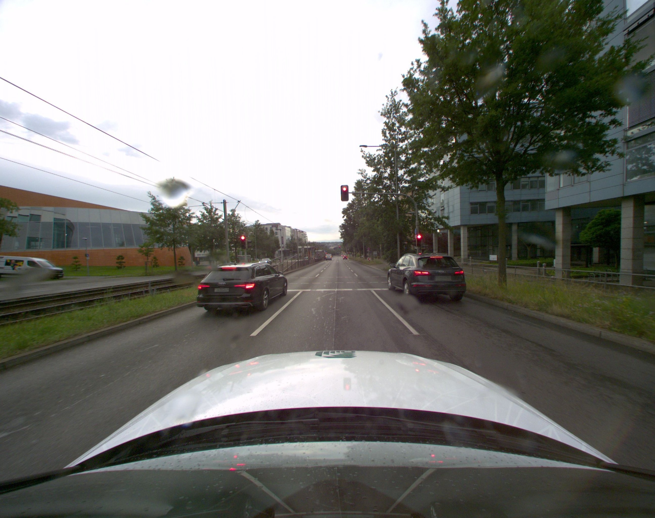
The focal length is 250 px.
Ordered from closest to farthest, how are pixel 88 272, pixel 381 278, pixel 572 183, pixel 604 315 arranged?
pixel 604 315 → pixel 381 278 → pixel 572 183 → pixel 88 272

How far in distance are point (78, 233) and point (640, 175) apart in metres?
87.3

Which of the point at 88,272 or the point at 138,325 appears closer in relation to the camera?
the point at 138,325

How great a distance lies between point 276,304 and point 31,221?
5724 cm

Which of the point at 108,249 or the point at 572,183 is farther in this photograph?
the point at 108,249

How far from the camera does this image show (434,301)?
8.17 m

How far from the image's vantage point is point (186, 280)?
1930cm

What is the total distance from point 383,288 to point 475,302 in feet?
14.8

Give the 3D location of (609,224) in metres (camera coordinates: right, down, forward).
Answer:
(28.11, -3.27, 24.85)

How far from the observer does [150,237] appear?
39562 mm

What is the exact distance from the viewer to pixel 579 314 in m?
5.32

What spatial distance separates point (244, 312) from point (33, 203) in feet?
232

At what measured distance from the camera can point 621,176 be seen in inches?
618

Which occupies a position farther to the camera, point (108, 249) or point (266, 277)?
point (108, 249)

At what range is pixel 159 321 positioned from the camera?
20.0 ft

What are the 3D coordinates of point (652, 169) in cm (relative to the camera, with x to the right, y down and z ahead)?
(1892, -515, 1447)

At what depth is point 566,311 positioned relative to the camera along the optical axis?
552 cm

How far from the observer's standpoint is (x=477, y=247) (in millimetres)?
44919

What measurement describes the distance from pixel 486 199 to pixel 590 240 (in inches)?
595

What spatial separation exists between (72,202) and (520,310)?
82.3 meters

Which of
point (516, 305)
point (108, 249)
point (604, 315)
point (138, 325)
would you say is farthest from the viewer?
point (108, 249)

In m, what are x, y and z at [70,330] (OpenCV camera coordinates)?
(-5.27, 1.45, 4.94)

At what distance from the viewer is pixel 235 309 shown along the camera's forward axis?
6.86m
